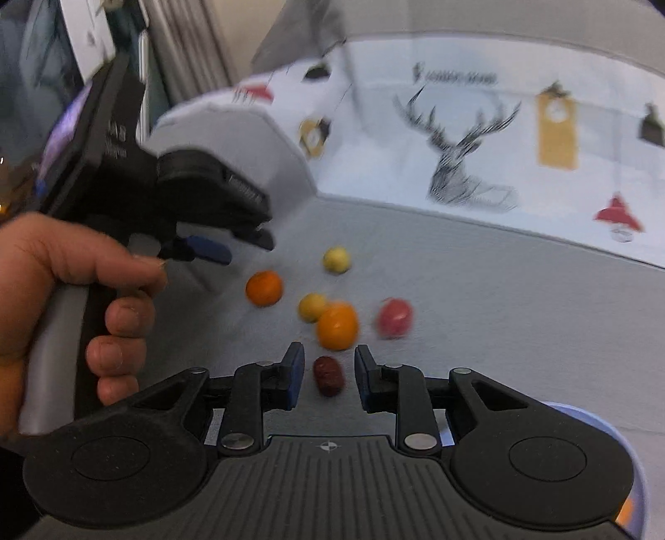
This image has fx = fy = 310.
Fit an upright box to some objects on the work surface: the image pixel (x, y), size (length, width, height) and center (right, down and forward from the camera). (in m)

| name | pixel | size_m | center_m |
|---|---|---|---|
| dark red fruit | [328, 376] | [0.030, 0.021, 0.016] | [-0.002, 0.084, 0.238] |
| red fruit | [394, 319] | [0.035, 0.024, 0.023] | [0.053, 0.043, 0.258] |
| orange fruit | [338, 326] | [0.039, 0.031, 0.026] | [0.006, 0.049, 0.264] |
| orange fruit | [264, 288] | [0.037, 0.028, 0.025] | [-0.067, 0.021, 0.313] |
| small yellow fruit | [337, 260] | [0.026, 0.020, 0.022] | [0.005, -0.006, 0.321] |

